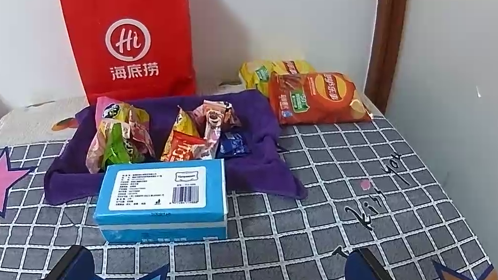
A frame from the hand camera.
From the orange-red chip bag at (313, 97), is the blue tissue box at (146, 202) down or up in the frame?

Down

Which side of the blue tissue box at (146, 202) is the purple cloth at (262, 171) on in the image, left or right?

Right

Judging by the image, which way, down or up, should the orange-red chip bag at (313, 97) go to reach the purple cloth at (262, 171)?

Down

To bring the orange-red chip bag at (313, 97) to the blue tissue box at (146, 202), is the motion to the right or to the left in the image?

Left

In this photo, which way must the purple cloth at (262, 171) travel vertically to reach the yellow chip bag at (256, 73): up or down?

Up

